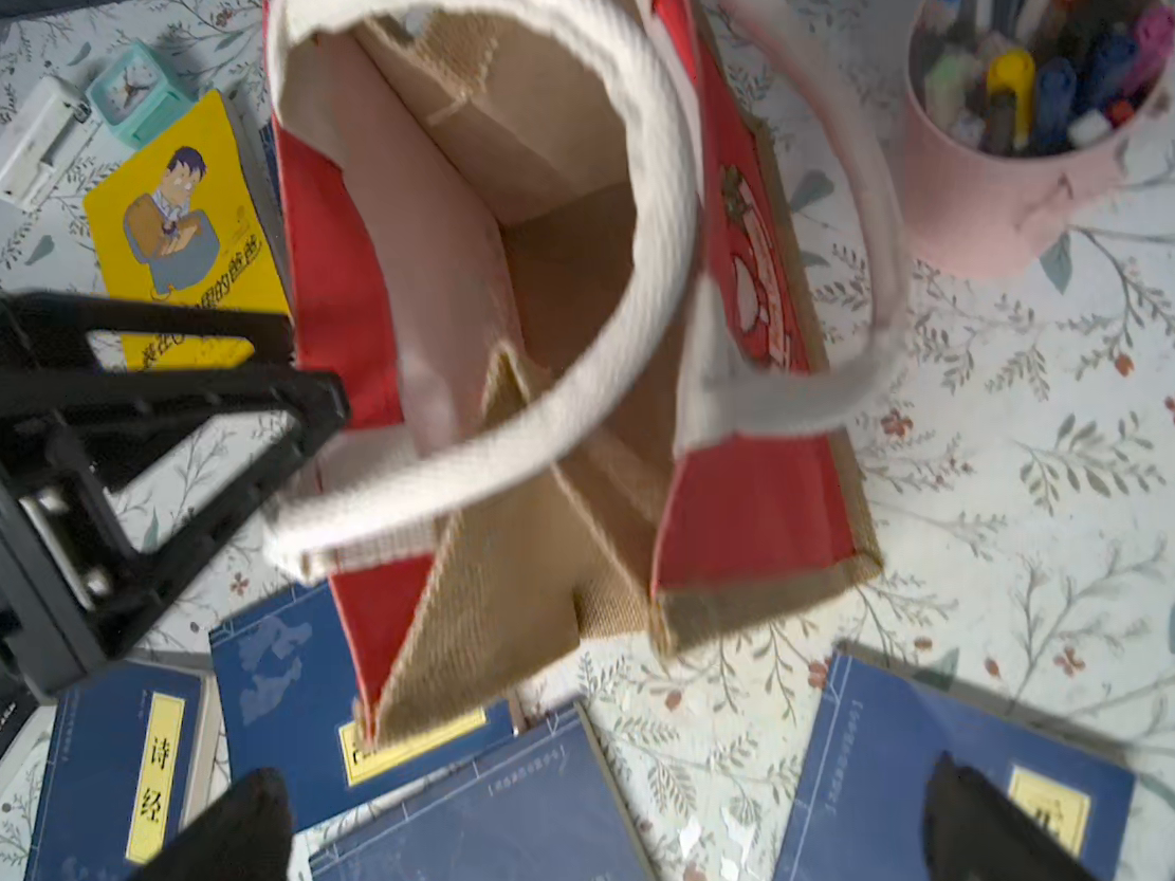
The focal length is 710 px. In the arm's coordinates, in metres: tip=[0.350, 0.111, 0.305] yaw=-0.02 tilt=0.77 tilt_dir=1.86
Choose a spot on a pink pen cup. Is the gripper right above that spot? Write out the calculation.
Pink pen cup: at (1011, 189)
Where the gripper would land: (783, 667)
Offset right in the image ≈ 0.105 m
Offset up in the image ≈ 0.179 m
Image right, in the arm's axes = (cos(yaw), sin(yaw)) = (cos(-0.02), sin(-0.02)) = (1.000, -0.020)
Image up, in the arm's axes = (-sin(yaw), cos(yaw)) = (0.020, 1.000)
Move = offset right * image right + offset up * image up = 0.105 * (1.000, -0.020) + 0.179 * (0.020, 1.000) = (0.109, 0.177) m
New position = tip + move = (0.350, 0.111) + (0.109, 0.177) = (0.459, 0.288) m
Length of the move = sqrt(0.109^2 + 0.177^2) = 0.208 m
Lined up (within 0.02 m)? 0.208 >= 0.02, so no
